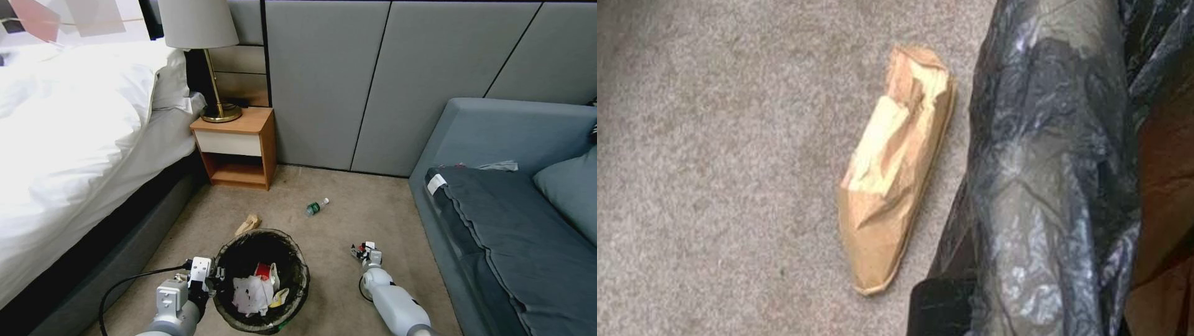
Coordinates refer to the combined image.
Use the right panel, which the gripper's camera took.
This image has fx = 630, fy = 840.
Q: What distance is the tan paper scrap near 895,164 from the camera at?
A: It's about 57.4cm away.
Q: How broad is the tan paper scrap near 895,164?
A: Close to 7.5cm.
